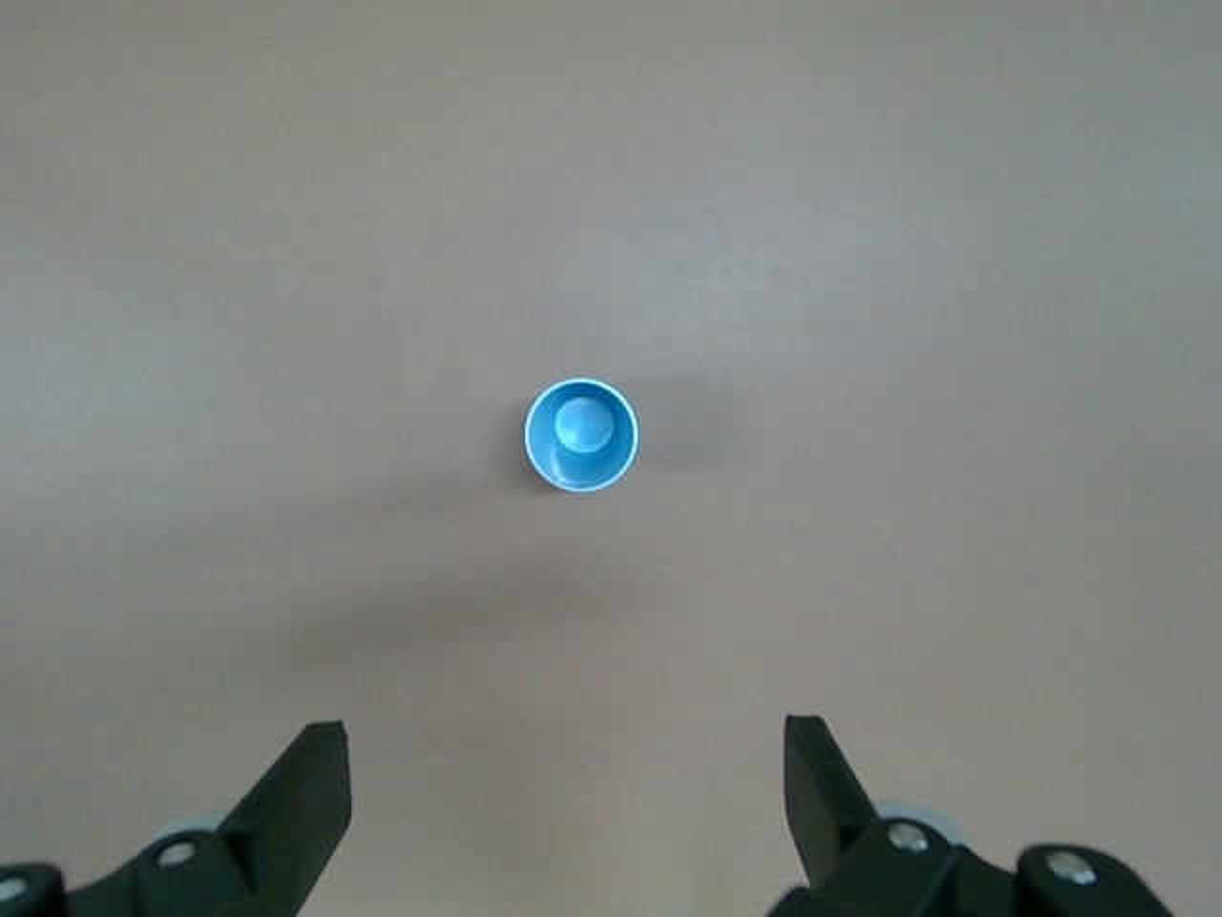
the light blue cup near x=583, y=434 width estimate - 9cm.
camera depth of the light blue cup near x=583, y=434 - 61cm.
